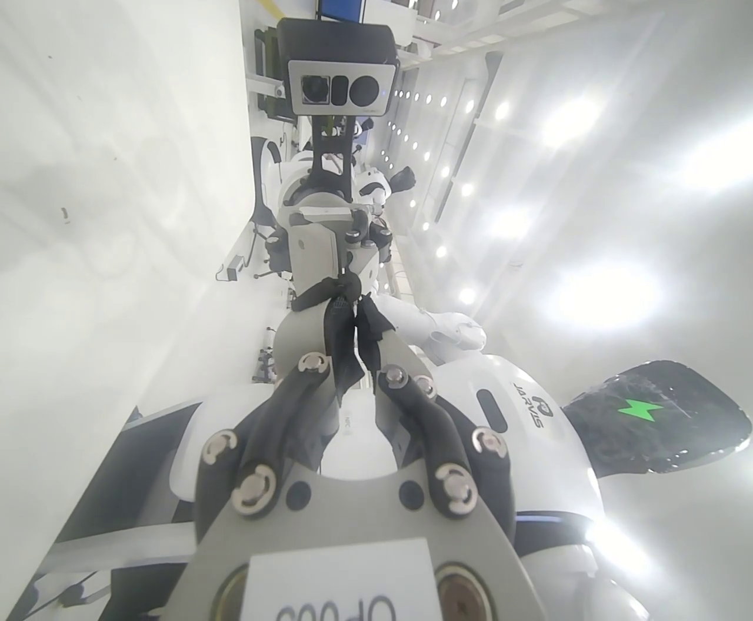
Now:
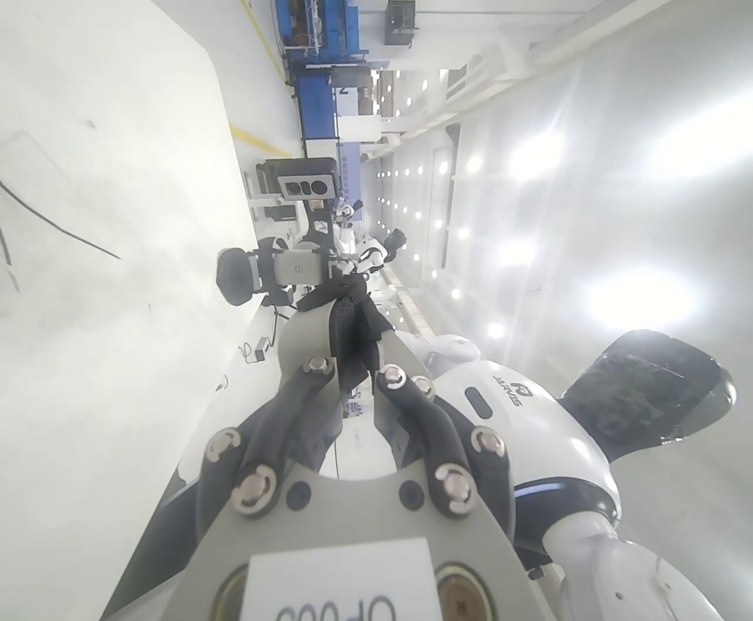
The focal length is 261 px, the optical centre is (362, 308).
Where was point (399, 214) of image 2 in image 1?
[407, 149]
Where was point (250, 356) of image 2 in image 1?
[221, 274]
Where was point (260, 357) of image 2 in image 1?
[232, 276]
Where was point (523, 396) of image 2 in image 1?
[544, 415]
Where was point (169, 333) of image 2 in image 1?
[106, 268]
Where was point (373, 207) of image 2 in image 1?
[381, 133]
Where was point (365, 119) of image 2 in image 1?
[398, 11]
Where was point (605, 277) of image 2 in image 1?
[585, 269]
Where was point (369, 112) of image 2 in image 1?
[404, 3]
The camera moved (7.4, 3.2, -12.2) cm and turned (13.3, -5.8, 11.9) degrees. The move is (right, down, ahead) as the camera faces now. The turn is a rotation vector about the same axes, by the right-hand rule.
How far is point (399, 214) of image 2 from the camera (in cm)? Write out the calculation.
Match in image 1: (407, 149)
Lens distortion: small
Without the rotation = (407, 149) rotated by (-13.3, 5.8, -11.9) degrees = (403, 213)
Parallax in x = 403 - 399 = 4 px, too small to triangulate
Depth by eye ≈ 687.9 cm
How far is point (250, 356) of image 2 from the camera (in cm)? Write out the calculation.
Match in image 1: (221, 274)
Lens distortion: small
Without the rotation = (221, 274) rotated by (-13.3, 5.8, -11.9) degrees = (255, 361)
Parallax in x = 255 - 250 = 5 px, too small to triangulate
Depth by eye ≈ 261.9 cm
